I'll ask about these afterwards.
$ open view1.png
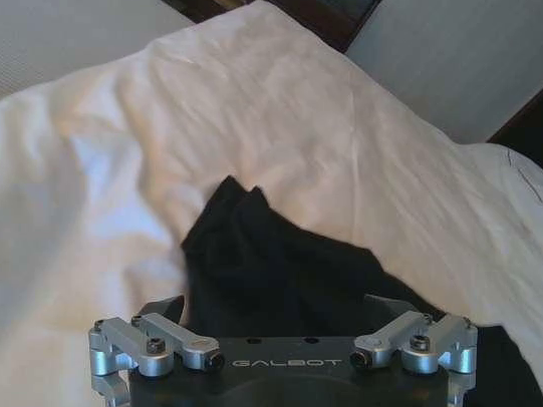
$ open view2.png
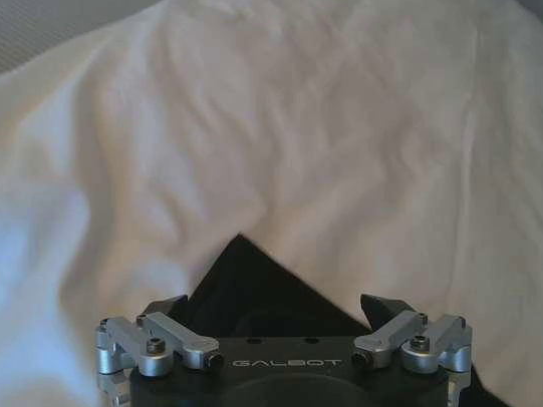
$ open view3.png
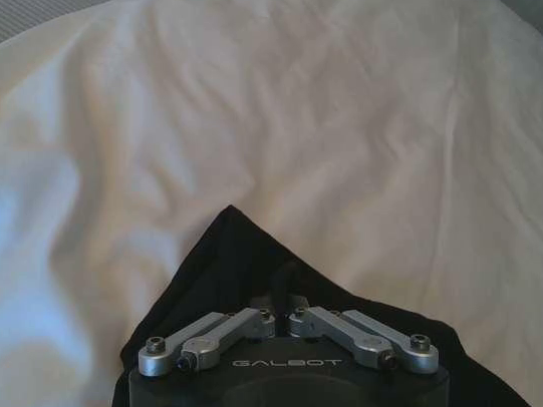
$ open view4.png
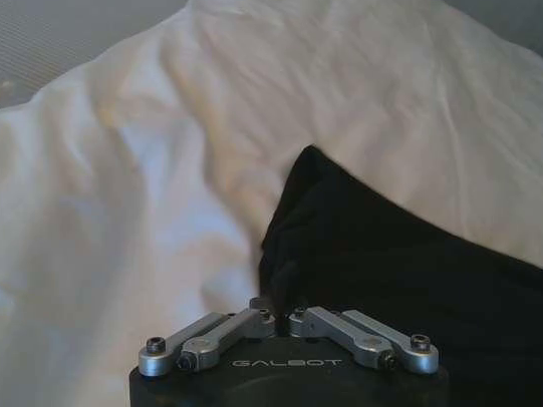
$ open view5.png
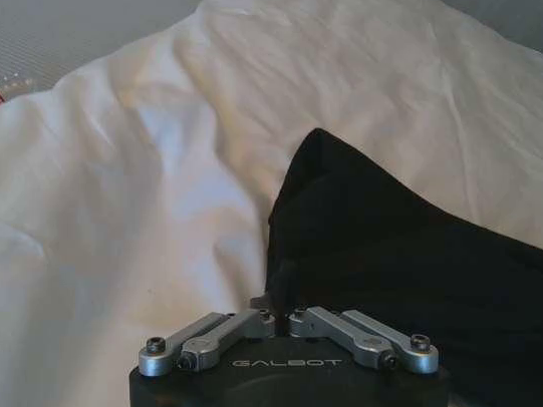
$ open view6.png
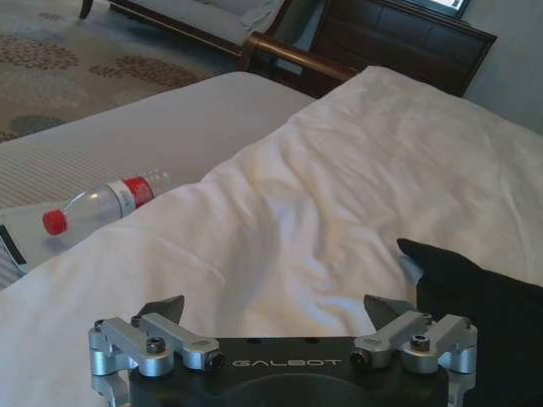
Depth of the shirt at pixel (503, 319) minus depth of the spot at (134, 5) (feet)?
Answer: -8.4 feet.
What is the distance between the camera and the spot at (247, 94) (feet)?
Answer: 4.3 feet.
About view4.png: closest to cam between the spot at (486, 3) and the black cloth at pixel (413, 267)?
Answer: The black cloth at pixel (413, 267).
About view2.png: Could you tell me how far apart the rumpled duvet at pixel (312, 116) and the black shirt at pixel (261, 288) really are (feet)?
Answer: 0.6 feet.
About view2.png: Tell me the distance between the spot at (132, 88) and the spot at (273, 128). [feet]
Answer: 0.4 feet.
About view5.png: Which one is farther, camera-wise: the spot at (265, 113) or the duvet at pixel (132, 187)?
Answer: The spot at (265, 113).
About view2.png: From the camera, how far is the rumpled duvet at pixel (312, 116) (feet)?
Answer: 1.3 feet.
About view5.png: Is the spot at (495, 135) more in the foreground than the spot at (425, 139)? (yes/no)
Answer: No.
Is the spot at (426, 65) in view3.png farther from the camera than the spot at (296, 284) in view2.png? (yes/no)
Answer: Yes.
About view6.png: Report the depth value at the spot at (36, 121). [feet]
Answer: 5.2 feet.
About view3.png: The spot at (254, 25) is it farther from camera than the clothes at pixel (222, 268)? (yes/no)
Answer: Yes.
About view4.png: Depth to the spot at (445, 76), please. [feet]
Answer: 2.3 feet.
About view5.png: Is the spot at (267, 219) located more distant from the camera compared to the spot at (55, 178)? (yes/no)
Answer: Yes.
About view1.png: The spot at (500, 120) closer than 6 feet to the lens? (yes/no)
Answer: No.
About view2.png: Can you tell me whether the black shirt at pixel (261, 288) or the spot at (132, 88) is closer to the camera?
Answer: The black shirt at pixel (261, 288).
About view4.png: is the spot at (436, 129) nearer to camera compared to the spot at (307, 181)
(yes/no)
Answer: No.
